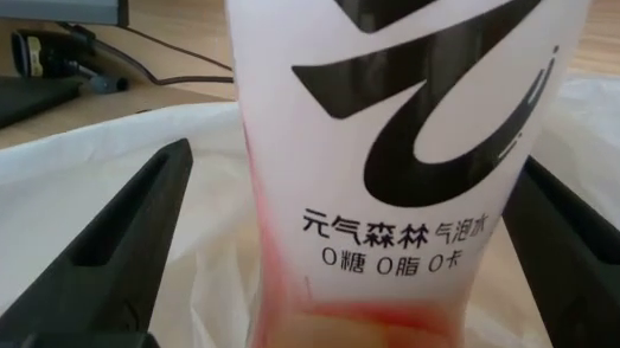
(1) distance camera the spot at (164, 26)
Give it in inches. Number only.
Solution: 18.0
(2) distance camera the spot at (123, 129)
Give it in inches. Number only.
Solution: 4.9
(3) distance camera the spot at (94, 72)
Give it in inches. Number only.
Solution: 19.9
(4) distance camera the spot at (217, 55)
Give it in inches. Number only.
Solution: 17.8
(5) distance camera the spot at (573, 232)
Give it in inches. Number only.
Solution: 3.3
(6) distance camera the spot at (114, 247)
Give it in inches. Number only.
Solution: 3.3
